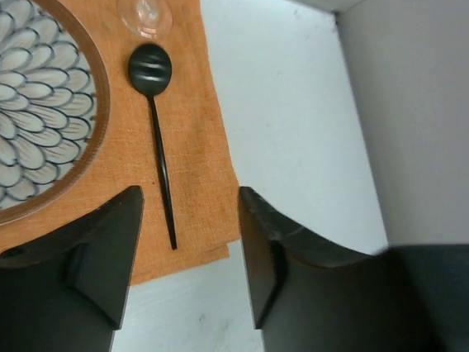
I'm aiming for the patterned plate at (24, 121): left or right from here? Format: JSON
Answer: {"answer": "left"}
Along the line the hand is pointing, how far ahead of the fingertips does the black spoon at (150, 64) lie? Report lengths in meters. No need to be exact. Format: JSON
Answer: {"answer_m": 0.19}
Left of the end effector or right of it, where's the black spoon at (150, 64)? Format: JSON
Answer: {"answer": "left"}
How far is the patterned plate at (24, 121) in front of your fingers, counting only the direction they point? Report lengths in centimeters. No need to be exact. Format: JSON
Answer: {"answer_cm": 11}
